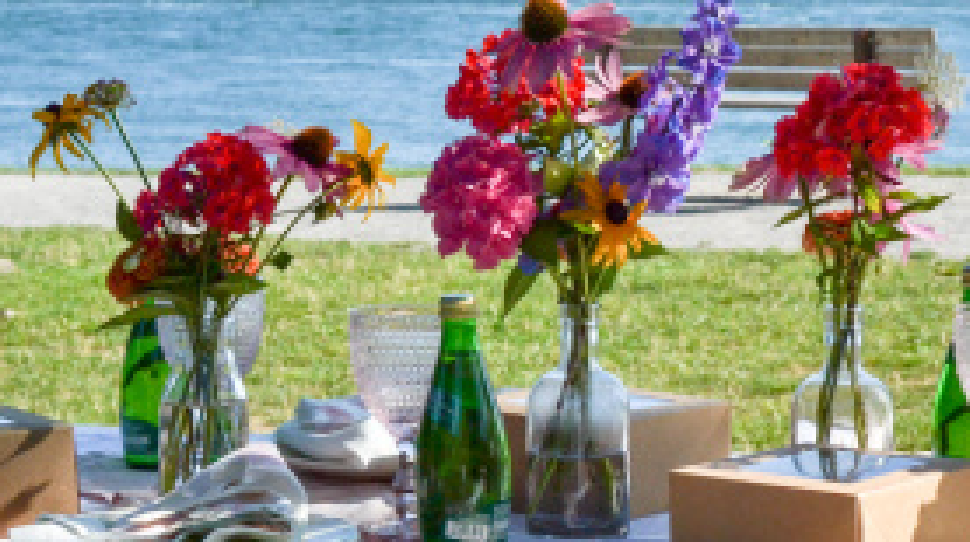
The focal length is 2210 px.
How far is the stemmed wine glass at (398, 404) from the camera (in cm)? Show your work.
Opposite edges: (396, 307), (396, 541)
Actual size: about 22.5 cm
Apparent size = 541 - 307 = 234 px
Depth = focal length * actual size / apparent size = 2210 * 22.5 / 234 = 212.5 cm
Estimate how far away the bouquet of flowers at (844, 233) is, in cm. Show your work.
Opposite edges: (922, 86), (814, 445)
Actual size: about 35.1 cm
Apparent size = sqrt((922 - 814)^2 + (445 - 86)^2) = 375 px
Depth = focal length * actual size / apparent size = 2210 * 35.1 / 375 = 206.9 cm
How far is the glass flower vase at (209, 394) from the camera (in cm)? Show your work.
Opposite edges: (202, 296), (201, 469)
Actual size: about 17.5 cm
Apparent size = sqrt((202 - 201)^2 + (469 - 296)^2) = 173 px
Depth = focal length * actual size / apparent size = 2210 * 17.5 / 173 = 223.6 cm
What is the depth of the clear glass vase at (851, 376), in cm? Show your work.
Opposite edges: (832, 304), (832, 447)
Actual size: about 13.6 cm
Apparent size = 447 - 304 = 143 px
Depth = focal length * actual size / apparent size = 2210 * 13.6 / 143 = 210.2 cm
